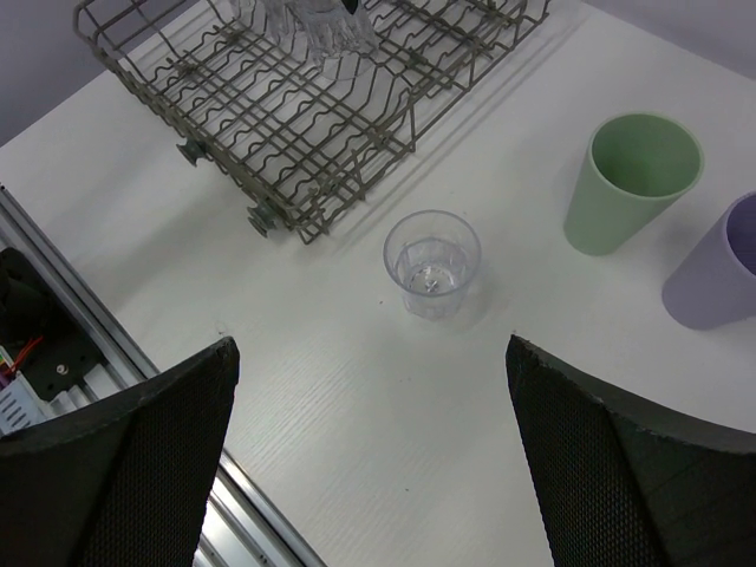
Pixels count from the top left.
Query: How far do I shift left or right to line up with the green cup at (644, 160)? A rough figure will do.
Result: Right 10 in.
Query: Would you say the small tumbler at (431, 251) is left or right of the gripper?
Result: Right.
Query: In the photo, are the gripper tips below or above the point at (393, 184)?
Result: Below.
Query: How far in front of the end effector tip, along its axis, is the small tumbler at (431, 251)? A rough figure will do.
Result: Around 10 in.
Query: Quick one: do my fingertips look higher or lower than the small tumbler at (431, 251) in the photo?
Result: Lower.
